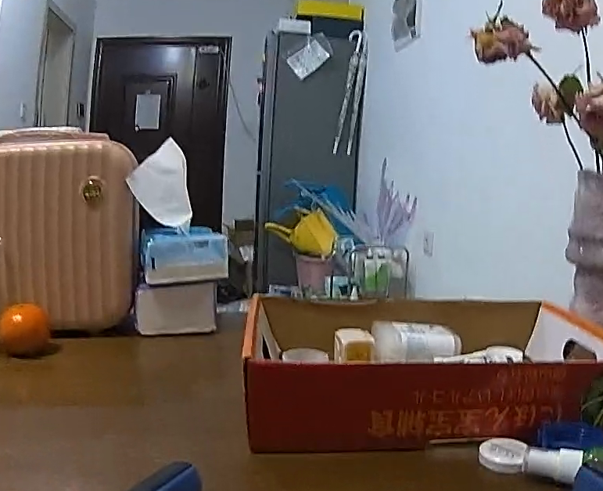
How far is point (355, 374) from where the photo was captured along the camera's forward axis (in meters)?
0.391

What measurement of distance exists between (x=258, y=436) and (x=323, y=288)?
2.429 m

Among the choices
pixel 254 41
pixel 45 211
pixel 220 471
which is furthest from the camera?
pixel 254 41

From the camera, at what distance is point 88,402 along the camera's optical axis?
0.482 metres

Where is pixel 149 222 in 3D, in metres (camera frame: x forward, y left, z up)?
(0.726, 0.192, 0.033)

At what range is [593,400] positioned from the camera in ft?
1.320

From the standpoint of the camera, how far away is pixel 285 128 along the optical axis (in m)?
3.251

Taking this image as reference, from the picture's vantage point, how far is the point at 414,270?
7.651 feet

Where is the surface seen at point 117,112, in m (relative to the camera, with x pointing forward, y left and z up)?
(4.731, 1.575, 1.147)

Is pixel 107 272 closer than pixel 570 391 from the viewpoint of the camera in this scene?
No

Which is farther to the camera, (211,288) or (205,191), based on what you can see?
(205,191)

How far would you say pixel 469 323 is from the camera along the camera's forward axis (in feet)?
2.038

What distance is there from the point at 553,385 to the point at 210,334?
0.433 m

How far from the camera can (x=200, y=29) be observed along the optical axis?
4.733m

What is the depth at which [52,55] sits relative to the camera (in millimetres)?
3808

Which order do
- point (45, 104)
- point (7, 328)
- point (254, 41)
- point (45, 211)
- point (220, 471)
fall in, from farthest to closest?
1. point (254, 41)
2. point (45, 104)
3. point (45, 211)
4. point (7, 328)
5. point (220, 471)

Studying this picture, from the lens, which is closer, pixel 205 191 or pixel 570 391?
pixel 570 391

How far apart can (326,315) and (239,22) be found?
4.653m

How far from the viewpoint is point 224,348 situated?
0.653 metres

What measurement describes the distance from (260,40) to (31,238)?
4521 mm

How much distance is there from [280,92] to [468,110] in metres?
1.580

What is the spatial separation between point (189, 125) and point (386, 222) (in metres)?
2.675

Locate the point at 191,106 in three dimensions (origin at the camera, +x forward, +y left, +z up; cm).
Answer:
(482.1, 94.9, 118.5)
